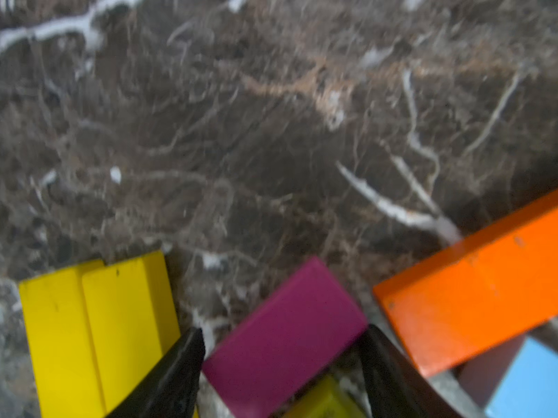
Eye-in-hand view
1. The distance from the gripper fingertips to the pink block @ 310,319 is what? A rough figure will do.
~2 cm.
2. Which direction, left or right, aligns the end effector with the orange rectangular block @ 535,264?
Right.
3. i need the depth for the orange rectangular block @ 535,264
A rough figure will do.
~8 cm.
